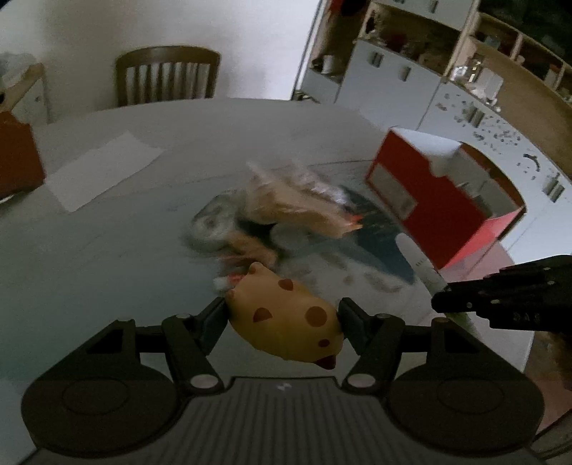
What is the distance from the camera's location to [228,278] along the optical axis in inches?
9.16

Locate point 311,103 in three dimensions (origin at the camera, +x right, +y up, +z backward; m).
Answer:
(0.076, 0.363, -0.654)

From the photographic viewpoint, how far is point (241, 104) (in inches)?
21.19

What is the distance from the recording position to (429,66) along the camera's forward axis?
1710mm

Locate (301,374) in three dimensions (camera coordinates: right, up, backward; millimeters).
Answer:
(15, -114, -205)

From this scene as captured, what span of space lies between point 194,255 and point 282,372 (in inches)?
5.50

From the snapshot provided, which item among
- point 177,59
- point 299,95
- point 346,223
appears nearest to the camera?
point 346,223

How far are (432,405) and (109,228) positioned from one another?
0.307 m

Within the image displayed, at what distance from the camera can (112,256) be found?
0.749 ft

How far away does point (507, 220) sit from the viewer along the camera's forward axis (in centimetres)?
33.8

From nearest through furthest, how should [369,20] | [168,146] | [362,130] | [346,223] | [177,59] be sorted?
1. [346,223]
2. [168,146]
3. [362,130]
4. [177,59]
5. [369,20]

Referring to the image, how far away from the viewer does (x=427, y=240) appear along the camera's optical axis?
34.6 cm

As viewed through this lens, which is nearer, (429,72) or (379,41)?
(429,72)

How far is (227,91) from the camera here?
1.164 m

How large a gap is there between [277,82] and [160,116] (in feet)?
3.437

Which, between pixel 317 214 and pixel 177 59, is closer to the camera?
pixel 317 214

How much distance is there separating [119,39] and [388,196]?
113.4 cm

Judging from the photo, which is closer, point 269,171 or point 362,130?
point 269,171

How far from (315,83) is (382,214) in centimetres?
288.2

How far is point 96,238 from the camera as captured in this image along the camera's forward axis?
0.236m

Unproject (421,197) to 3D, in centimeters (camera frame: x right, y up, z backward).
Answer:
(19.6, 5.9, -34.3)

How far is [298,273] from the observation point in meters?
0.275

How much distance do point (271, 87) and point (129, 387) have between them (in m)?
1.487
